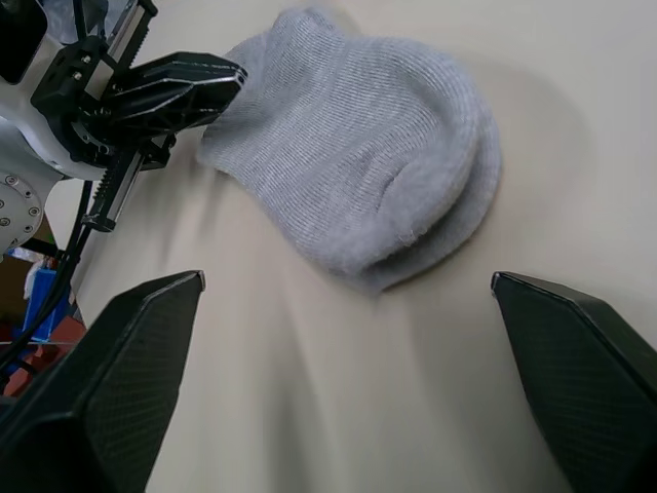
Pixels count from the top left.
Prompt: Compute the depth of pixel (277, 328) in camera coordinates.
Response: 6.2 in

Prompt: how far pixel (219, 129) from pixel (271, 383)
Response: 5.6 in

Prompt: Estimate the real-world distance between pixel (277, 328) and pixel (290, 80).
Response: 4.4 in

Prompt: Say the depth of pixel (125, 26).
Response: 8.3 in

Prompt: What's the camera depth reading for pixel (390, 164)?
Response: 4.9 in

